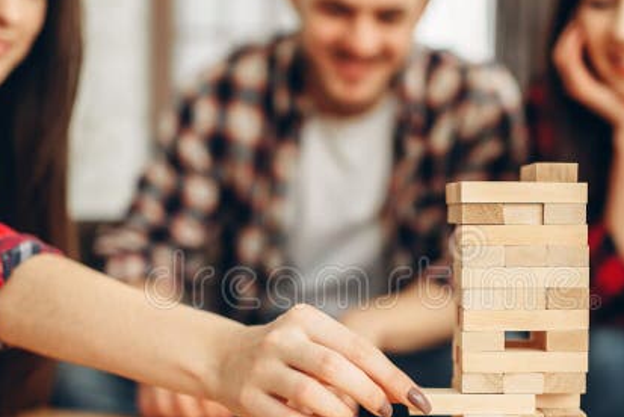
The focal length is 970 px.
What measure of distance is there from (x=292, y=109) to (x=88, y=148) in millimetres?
1628

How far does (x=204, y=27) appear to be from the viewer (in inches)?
144

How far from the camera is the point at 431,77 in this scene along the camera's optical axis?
5.98 ft

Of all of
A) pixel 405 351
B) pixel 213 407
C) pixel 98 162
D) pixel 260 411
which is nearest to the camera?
pixel 260 411

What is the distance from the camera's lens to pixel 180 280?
181cm

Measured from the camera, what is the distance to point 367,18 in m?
1.64

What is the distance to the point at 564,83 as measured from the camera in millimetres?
1648

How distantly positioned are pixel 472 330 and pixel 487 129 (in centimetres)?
112

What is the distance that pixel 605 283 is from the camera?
154 centimetres

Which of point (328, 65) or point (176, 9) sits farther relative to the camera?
point (176, 9)

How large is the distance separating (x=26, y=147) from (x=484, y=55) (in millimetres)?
5862

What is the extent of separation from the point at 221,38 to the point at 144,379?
2975 millimetres

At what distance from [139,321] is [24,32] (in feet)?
2.11

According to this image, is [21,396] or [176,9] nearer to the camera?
[21,396]

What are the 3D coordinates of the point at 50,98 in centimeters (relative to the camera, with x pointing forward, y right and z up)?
(137, -36, 15)

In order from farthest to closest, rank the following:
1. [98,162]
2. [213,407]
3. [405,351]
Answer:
1. [98,162]
2. [405,351]
3. [213,407]

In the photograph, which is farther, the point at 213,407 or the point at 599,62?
the point at 599,62

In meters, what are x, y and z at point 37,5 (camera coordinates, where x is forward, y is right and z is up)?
(1.32, -0.36, 0.27)

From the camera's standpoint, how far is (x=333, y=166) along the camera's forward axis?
1867 millimetres

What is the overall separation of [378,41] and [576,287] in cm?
103

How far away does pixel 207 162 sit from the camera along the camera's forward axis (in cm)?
184

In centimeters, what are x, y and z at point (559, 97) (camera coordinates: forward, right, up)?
(165, 42, 19)

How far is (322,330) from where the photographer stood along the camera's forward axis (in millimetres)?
709
